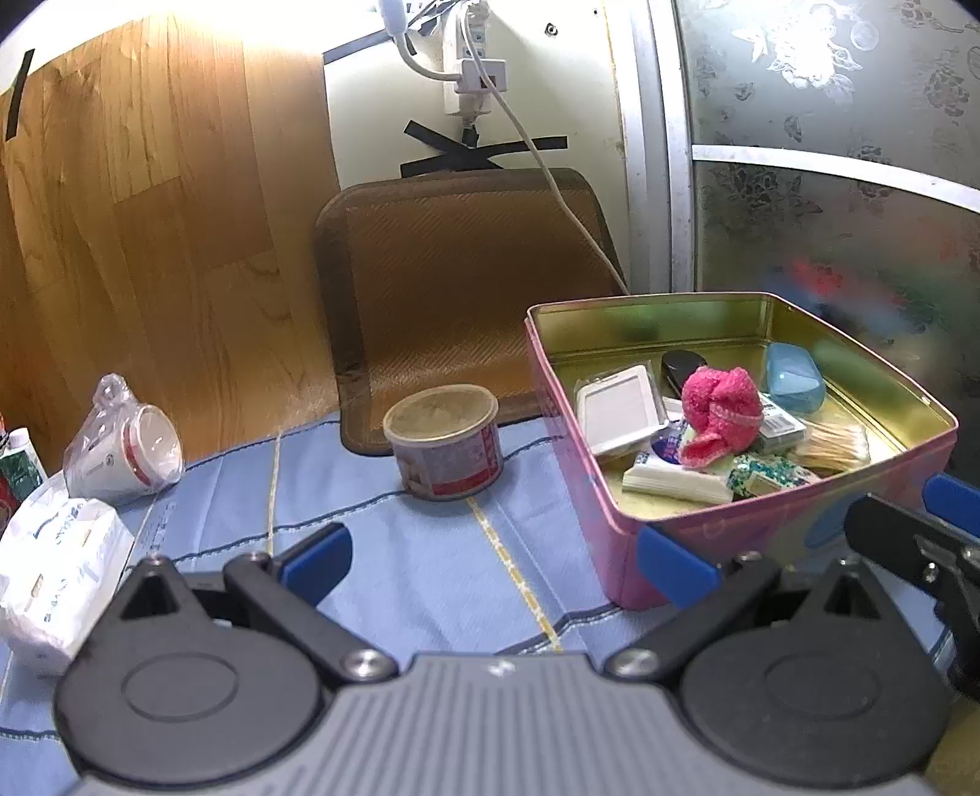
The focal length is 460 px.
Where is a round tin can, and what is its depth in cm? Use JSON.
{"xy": [443, 441], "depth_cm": 30.7}
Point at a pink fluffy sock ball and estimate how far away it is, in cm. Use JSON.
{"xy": [720, 406], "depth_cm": 28.4}
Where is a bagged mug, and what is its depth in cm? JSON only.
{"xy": [123, 446], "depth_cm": 34.9}
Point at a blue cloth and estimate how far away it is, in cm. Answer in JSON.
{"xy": [416, 551], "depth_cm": 28.8}
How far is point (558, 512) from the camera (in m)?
0.303
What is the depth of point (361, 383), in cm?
50.6
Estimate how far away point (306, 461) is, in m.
0.402
